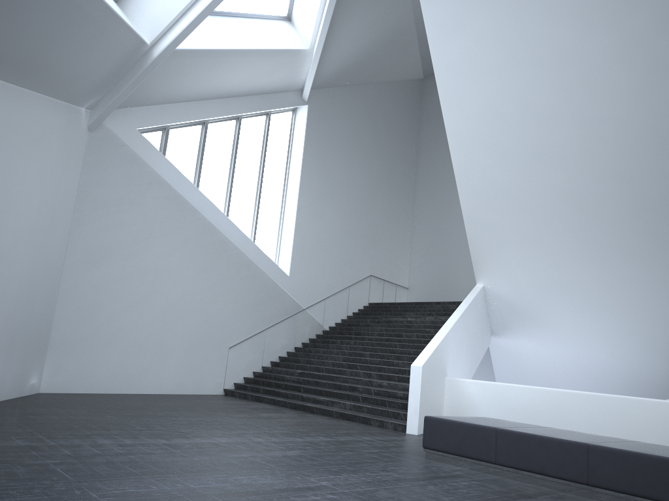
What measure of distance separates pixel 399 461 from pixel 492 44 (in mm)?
7729

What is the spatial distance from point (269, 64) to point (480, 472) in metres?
12.2

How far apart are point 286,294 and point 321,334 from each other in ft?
7.98

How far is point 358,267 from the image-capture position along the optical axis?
72.3 ft

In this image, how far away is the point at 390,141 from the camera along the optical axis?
24.5 meters

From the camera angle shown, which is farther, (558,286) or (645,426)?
(558,286)

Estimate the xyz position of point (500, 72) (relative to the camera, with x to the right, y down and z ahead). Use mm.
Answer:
(3203, -3442, 11159)

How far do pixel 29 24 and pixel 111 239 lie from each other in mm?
6065

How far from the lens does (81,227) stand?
1239 centimetres

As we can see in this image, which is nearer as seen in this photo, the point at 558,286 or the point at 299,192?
the point at 558,286

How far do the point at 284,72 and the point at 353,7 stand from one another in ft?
8.92

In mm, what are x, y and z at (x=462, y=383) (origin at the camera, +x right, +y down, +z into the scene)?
(2705, 2801, 12206)

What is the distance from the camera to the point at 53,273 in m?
11.5

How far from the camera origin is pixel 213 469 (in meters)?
5.83

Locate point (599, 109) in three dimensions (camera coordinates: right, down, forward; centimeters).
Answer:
(467, -249, 1022)

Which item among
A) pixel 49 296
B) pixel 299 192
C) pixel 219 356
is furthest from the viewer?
pixel 299 192

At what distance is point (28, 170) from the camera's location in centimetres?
956

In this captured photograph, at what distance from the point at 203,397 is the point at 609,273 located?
9.89 meters

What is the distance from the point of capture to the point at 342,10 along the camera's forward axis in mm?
15380

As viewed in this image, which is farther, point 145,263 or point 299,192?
point 299,192

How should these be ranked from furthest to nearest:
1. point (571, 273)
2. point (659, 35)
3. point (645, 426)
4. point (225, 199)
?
point (225, 199) > point (571, 273) > point (645, 426) > point (659, 35)

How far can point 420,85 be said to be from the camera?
27195mm

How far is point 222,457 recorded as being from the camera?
6.52m
